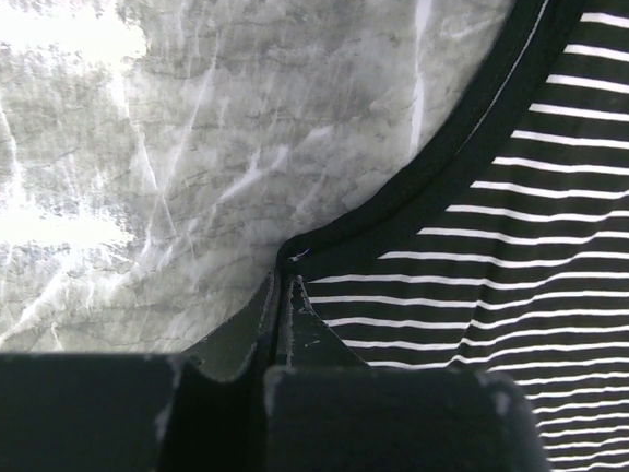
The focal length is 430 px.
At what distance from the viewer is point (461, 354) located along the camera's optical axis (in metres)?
0.18

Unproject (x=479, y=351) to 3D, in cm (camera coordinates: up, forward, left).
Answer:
(-4.9, 18.4, -7.0)

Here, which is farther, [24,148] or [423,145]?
[423,145]

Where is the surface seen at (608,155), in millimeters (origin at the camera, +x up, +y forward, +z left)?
(29, 157, -107)

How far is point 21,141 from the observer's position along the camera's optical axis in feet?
0.38

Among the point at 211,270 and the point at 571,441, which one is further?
the point at 571,441

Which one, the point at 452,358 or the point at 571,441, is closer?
the point at 452,358

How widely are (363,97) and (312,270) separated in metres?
0.06

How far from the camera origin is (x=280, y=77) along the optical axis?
126mm

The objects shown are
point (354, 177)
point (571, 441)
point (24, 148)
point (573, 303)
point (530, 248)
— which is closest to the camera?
point (24, 148)

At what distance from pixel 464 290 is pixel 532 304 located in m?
0.04

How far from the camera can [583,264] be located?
7.03 inches

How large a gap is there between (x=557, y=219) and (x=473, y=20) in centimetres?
8.0

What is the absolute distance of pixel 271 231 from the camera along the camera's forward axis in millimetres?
145

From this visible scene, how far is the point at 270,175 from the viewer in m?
0.14

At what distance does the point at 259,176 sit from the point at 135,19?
55 millimetres

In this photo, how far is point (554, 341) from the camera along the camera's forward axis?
19.5 cm

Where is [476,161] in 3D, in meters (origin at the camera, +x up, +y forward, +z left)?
(0.026, 0.148, -0.056)

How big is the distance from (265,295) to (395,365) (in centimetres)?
8.3

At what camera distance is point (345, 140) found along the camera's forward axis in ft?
0.46

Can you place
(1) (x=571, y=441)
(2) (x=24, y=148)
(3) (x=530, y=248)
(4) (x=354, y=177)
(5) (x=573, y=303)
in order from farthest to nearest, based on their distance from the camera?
(1) (x=571, y=441) → (5) (x=573, y=303) → (3) (x=530, y=248) → (4) (x=354, y=177) → (2) (x=24, y=148)

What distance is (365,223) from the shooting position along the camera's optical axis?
15.0 centimetres
